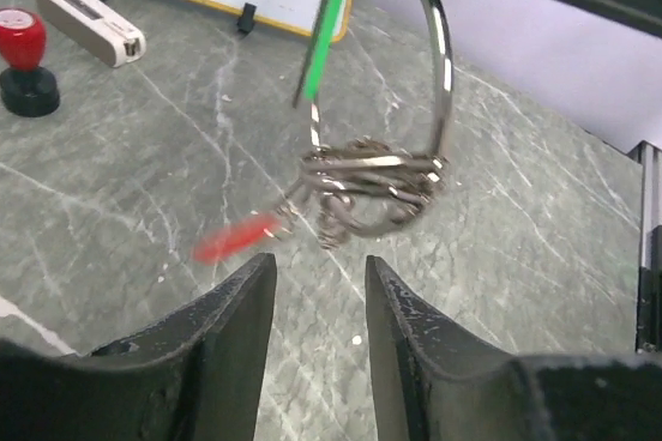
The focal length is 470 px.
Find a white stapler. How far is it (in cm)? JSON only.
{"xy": [71, 10], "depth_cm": 42.3}
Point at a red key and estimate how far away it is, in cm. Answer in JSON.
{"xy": [236, 237], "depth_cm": 35.9}
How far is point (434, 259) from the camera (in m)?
0.414
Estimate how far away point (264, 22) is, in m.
0.522
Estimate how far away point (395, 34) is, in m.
0.652
